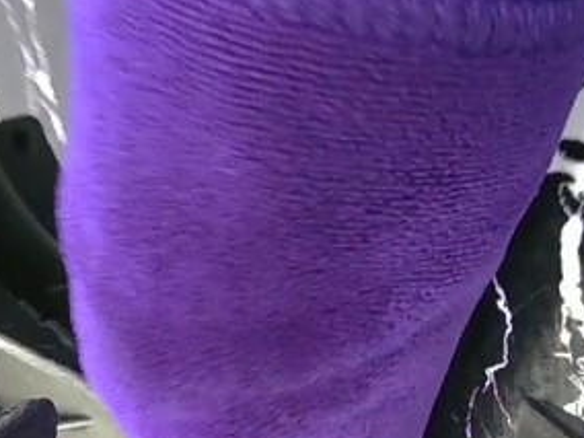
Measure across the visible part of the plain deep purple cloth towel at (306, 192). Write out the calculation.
True size ≈ 7.1 cm
Edges: (63, 185), (531, 199)
Size in the image = √((531 − 63)² + (199 − 185)²) = 468 px
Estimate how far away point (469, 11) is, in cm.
9.5
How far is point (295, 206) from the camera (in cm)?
11.0
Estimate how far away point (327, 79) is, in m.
0.097
